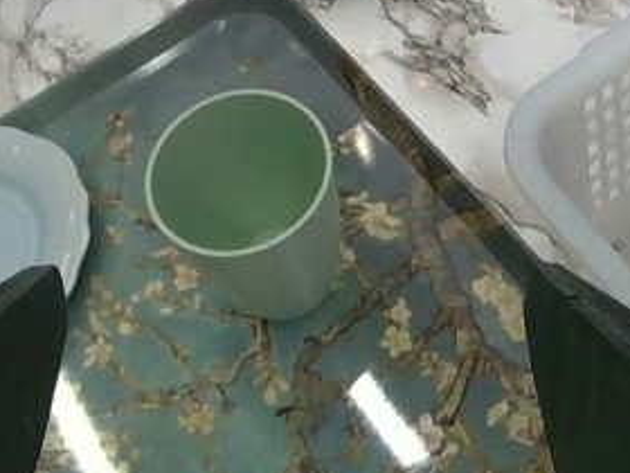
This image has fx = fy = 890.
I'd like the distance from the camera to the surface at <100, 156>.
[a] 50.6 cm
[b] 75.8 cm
a
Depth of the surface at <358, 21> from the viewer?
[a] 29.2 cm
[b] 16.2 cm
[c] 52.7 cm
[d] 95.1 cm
c
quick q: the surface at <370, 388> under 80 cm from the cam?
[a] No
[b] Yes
b
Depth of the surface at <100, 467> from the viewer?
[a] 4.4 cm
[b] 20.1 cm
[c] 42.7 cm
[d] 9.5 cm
c
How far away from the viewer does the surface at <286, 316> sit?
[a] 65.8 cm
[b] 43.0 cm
b
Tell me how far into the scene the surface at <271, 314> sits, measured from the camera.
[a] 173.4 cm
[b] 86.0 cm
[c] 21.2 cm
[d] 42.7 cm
d
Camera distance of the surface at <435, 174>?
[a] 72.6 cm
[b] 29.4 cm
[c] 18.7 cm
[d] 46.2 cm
d
